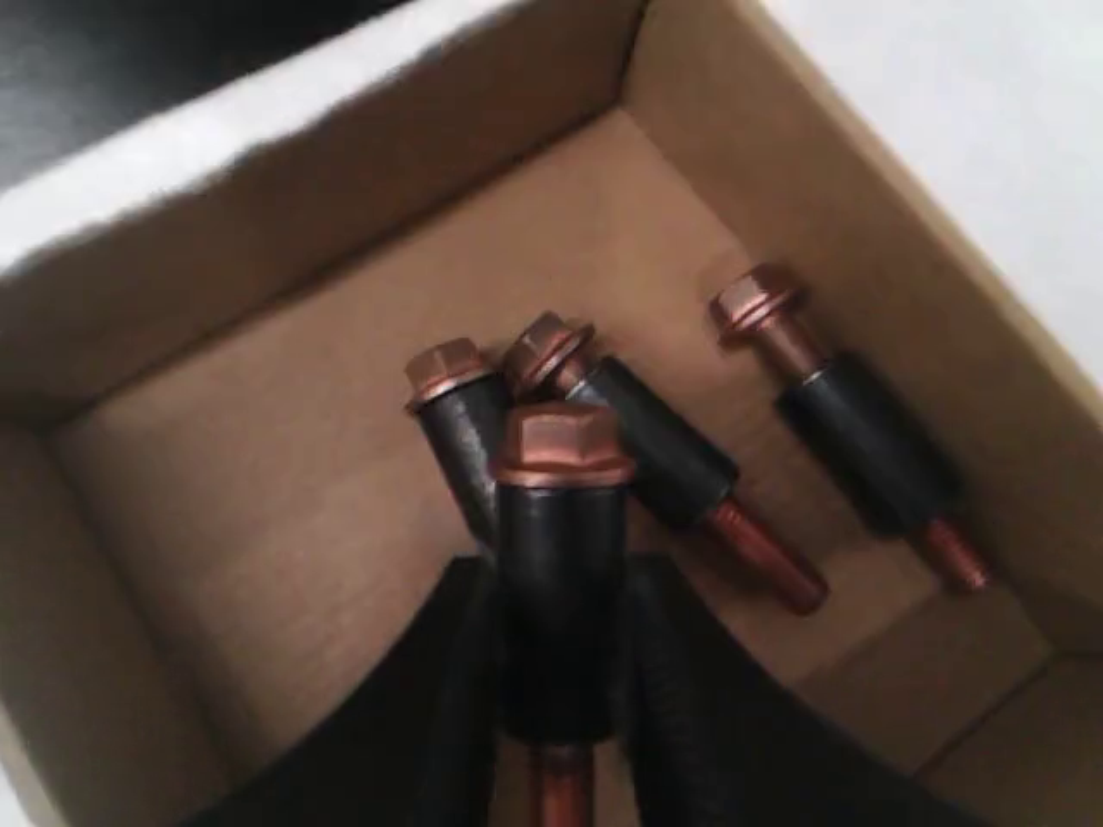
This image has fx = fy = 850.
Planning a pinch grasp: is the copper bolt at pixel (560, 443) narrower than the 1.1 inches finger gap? yep
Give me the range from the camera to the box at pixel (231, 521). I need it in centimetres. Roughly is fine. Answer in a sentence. Along the camera's viewing axis, the box at pixel (231, 521) is 17 centimetres out.
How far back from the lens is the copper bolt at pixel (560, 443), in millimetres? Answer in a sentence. In this image, the depth of the copper bolt at pixel (560, 443) is roughly 108 millimetres.
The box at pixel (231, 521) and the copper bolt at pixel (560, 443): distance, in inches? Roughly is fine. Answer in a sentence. The vector from the box at pixel (231, 521) to the copper bolt at pixel (560, 443) has a length of 4 inches.
